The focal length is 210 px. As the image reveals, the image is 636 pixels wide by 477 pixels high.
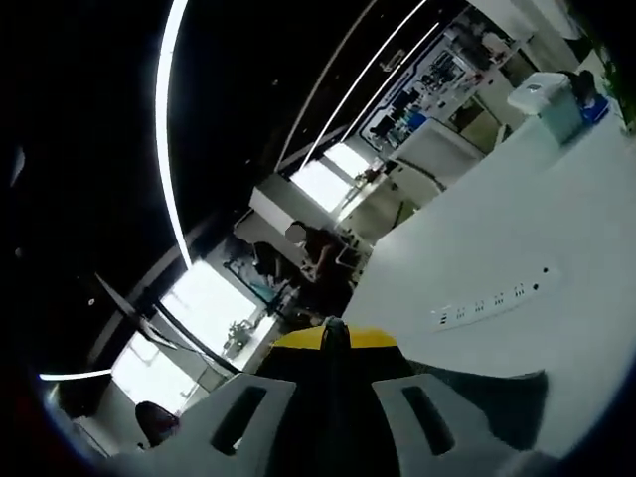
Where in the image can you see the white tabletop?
[517, 238]

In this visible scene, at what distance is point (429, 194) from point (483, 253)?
2248 mm

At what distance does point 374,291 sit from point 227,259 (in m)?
1.578

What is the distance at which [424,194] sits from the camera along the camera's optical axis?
7.940 ft

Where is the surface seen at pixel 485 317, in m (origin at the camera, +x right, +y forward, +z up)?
(0.267, 0.265, -0.149)

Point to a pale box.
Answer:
[547,104]

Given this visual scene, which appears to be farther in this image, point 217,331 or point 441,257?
point 217,331

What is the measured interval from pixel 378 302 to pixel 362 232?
2831 millimetres

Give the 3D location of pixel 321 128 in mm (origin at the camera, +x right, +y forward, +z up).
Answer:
(-218, 4949, 2623)

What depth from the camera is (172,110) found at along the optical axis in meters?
1.445

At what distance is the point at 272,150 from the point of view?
390.3cm

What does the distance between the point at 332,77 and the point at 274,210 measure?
3041mm

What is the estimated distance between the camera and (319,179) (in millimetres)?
5623

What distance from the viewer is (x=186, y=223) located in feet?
10.303

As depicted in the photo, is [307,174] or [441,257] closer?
[441,257]

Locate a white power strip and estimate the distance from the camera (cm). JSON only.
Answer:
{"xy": [492, 298], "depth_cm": 27.8}

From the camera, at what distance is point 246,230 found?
4660 mm

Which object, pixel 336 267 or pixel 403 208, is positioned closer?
pixel 336 267

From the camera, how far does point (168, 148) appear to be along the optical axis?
55.22 inches

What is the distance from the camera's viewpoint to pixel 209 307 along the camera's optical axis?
3.551m
